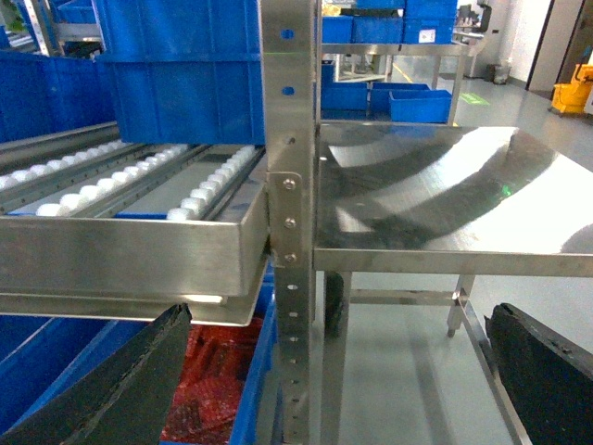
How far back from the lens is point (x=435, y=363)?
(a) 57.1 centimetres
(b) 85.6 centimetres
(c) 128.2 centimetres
c
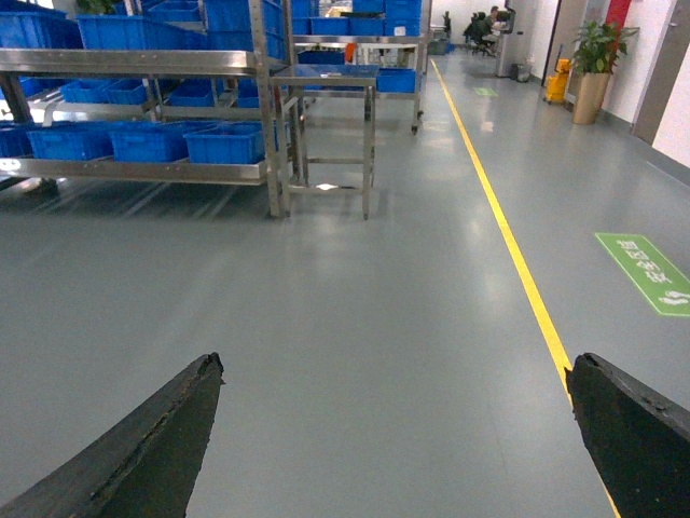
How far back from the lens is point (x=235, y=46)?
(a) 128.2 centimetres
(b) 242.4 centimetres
b
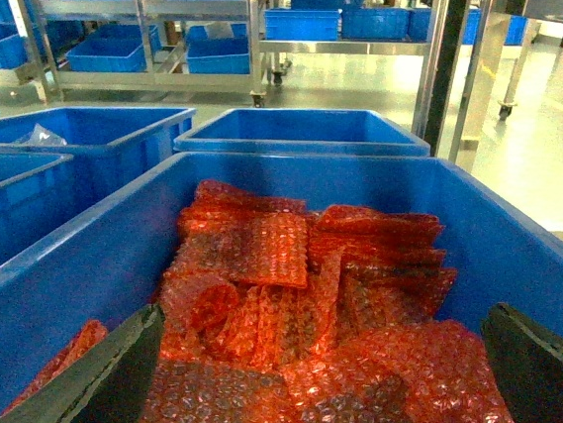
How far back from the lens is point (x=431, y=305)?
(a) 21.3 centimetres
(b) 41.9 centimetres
b
